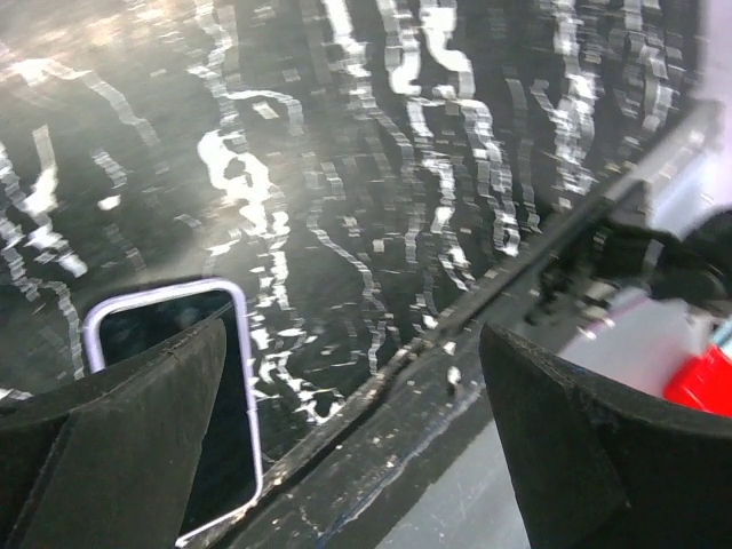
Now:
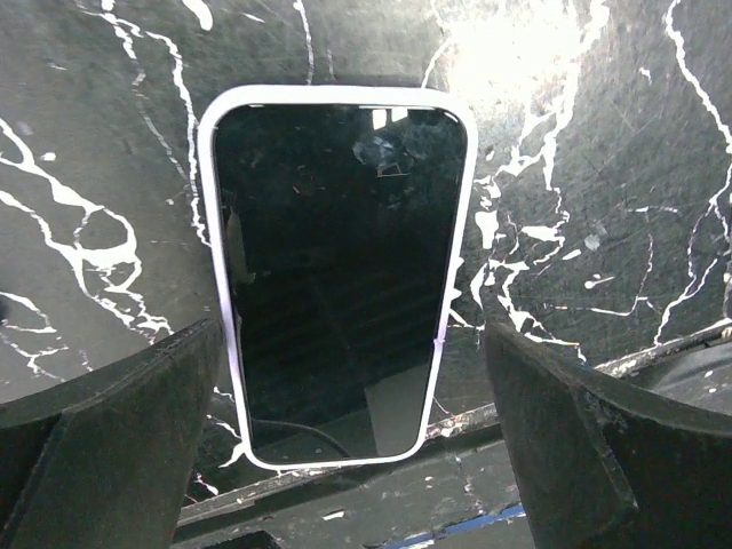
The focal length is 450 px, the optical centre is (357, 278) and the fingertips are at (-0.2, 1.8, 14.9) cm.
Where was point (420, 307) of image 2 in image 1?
[235, 393]
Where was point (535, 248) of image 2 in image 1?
[291, 341]
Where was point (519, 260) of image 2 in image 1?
[284, 350]
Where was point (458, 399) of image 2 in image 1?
[276, 449]
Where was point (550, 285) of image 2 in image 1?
[306, 359]
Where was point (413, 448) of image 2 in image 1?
[256, 493]
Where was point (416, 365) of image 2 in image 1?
[242, 431]
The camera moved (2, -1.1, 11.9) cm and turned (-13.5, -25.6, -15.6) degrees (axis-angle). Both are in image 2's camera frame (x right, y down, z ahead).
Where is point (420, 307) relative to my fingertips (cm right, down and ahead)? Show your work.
In image 1: (235, 393)
Lens distortion: small
With the camera's turn undone = (235, 393) rotated by (13.5, 25.6, 15.6) degrees = (428, 275)
Parallax in y = 275 - 307 = -32 px
Pixels from centre = 275 - 278 = -3 px
Depth = (focal length · move down - pixels from centre · move ahead) / parallax = (450 · (-1.1) - (-3) · 11.9) / (-32) = (-495 - (-35.7)) / (-32) = -459.3 / (-32) = 14.4 cm
Right of the camera = (x - centre x) · depth / focal length = (420 - 357) · 14.4 / 450 = 2.0 cm
Down from the camera = (y - centre y) · depth / focal length = (307 - 278) · 14.4 / 450 = 0.9 cm
From the fingertips = (right, down, depth) - fingertips = (2.0, 0.9, 14.4) - (-0.2, 1.8, 14.9) = (2.2, -0.9, -0.5) cm
Is that point where the fingertips would close? maybe
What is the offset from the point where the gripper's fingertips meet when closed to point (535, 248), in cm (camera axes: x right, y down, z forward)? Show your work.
In image 1: (291, 341)
Lens distortion: too large to triangulate
Depth ≈ 15.7 cm
Right of the camera = (x - centre x) · depth / focal length = (535 - 357) · 15.7 / 450 = 6.2 cm
Down from the camera = (y - centre y) · depth / focal length = (248 - 278) · 15.7 / 450 = -1.0 cm
From the fingertips = (right, down, depth) - fingertips = (6.2, -1.0, 15.7) - (-0.2, 1.8, 14.9) = (6.4, -2.8, 0.8) cm
Is that point where the fingertips would close? no
